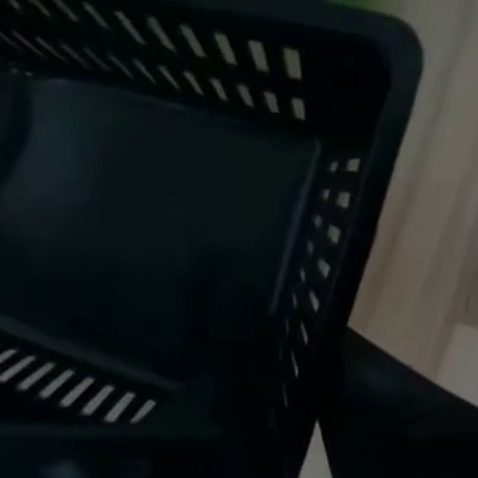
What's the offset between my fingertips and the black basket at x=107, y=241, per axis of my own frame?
6.7 centimeters left / 0.2 centimeters up / 6.8 centimeters forward
